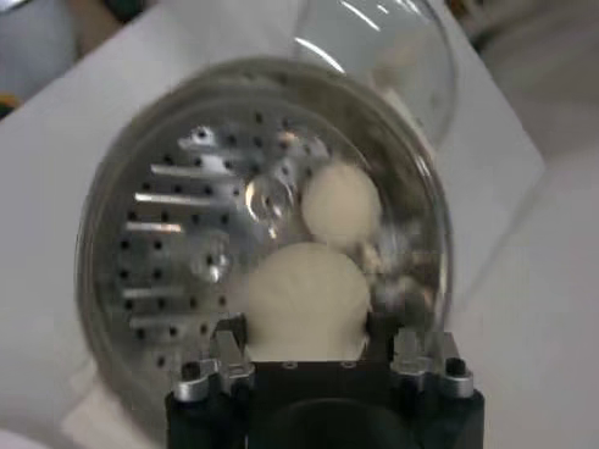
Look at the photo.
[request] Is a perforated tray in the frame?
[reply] Yes
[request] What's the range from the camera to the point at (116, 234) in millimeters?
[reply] Roughly 301 mm
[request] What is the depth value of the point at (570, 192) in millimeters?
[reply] Roughly 647 mm
